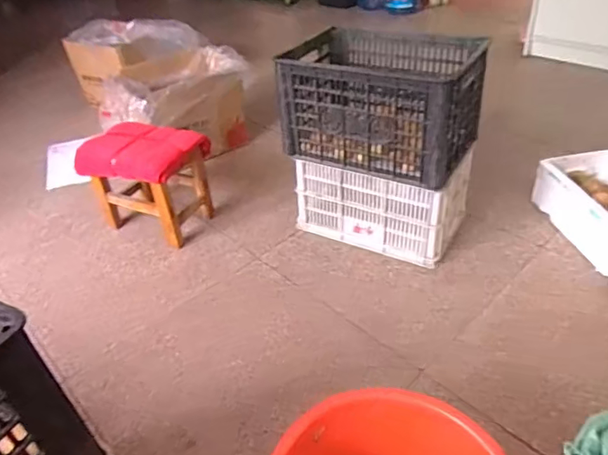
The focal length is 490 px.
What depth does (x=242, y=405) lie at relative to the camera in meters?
1.098

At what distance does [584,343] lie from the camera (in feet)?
3.915

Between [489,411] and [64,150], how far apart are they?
1923 millimetres

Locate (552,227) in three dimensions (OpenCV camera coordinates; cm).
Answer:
(79.4, 0.1, 156.4)

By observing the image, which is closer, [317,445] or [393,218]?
[317,445]

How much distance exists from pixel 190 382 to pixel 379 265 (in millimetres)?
621

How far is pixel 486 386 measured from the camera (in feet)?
3.611

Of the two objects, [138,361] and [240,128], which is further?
[240,128]

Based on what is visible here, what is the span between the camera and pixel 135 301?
1.402m

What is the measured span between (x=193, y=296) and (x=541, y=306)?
942 millimetres

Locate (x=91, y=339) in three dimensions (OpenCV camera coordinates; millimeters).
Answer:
(-561, 297, 1291)

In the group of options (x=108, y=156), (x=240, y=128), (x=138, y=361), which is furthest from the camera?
(x=240, y=128)

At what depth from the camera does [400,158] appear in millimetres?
1268

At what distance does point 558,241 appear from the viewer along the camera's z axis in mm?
1496

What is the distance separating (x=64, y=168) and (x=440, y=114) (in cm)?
159.3

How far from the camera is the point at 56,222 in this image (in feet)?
5.520

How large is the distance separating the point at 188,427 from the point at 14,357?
61.6cm

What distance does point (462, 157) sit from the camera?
1.382m

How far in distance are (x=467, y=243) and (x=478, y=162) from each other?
690 millimetres

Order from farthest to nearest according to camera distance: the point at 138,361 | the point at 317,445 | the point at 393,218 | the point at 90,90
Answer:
1. the point at 90,90
2. the point at 393,218
3. the point at 138,361
4. the point at 317,445

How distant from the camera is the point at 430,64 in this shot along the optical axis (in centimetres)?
141.7

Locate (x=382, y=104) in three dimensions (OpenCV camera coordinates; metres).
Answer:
(0.194, -0.303, 1.209)

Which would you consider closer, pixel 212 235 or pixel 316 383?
pixel 316 383
